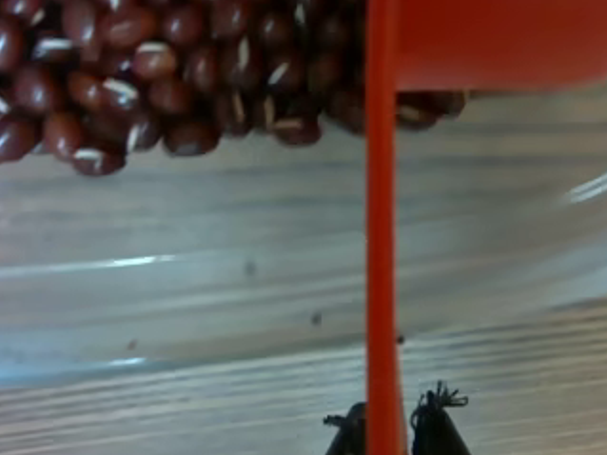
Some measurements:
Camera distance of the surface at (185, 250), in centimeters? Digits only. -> 15.7
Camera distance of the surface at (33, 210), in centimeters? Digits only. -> 15.2
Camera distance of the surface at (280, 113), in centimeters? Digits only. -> 13.1
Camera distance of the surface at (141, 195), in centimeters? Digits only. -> 14.9
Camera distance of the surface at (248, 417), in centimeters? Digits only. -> 18.9
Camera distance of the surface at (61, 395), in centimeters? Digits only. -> 18.5
